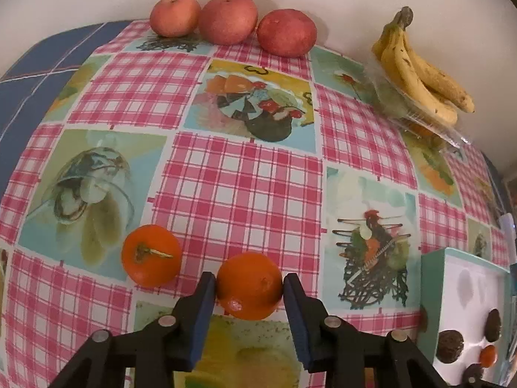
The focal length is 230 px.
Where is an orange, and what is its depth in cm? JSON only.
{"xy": [250, 285], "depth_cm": 11.2}
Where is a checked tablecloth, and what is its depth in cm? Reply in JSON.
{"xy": [239, 187], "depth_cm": 16.2}
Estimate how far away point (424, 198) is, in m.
0.196
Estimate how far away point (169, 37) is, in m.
0.221
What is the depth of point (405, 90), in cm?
17.9
